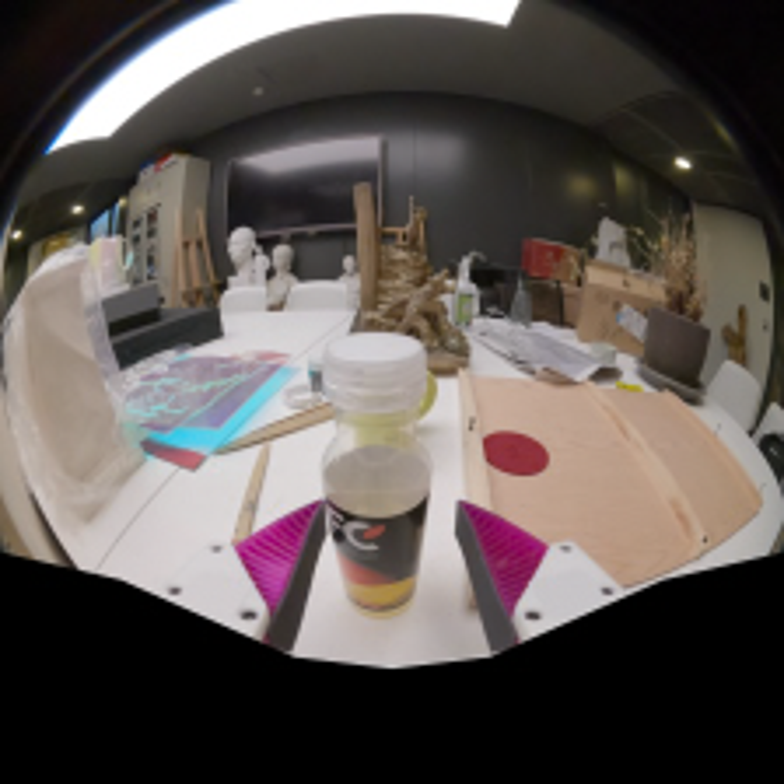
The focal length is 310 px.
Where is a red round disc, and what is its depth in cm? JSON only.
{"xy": [509, 453], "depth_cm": 35.3}
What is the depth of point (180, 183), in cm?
176.4
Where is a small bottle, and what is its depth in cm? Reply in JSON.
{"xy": [376, 470], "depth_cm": 11.8}
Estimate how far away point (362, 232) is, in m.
0.592
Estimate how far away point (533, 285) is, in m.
2.054
